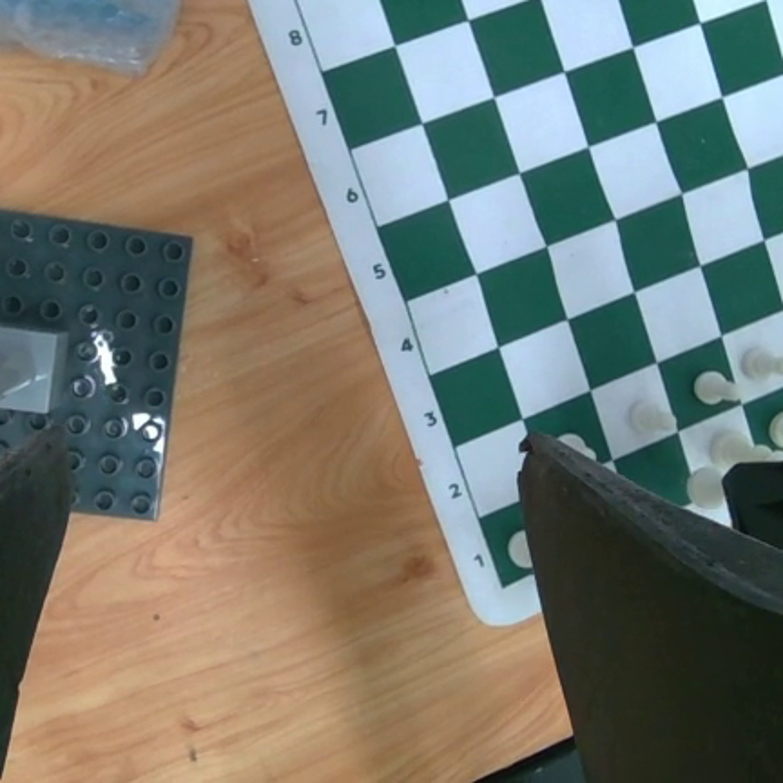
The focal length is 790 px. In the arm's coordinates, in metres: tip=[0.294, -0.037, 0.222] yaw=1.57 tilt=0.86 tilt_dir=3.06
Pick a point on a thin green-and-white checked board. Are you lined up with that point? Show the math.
Thin green-and-white checked board: at (631, 104)
Where the gripper would land if it went straight down: (249, 378)
Gap right in the image ≈ 0.181 m
Gap up in the image ≈ 0.133 m
Image right, in the arm's axes = (cos(yaw), sin(yaw)) = (cos(1.57), sin(1.57)) = (0.001, 1.000)
Image up, in the arm's axes = (-sin(yaw), cos(yaw)) = (-1.000, 0.001)
Move = gap right * image right + gap up * image up = 0.181 * (0.001, 1.000) + 0.133 * (-1.000, 0.001) = (-0.133, 0.181) m
Target = tip + move = (0.294, -0.037) + (-0.133, 0.181) = (0.161, 0.144) m
Length of the move = sqrt((-0.133)^2 + 0.181^2) = 0.225 m
Lined up (within 0.02 m)? 0.225 >= 0.02, so no
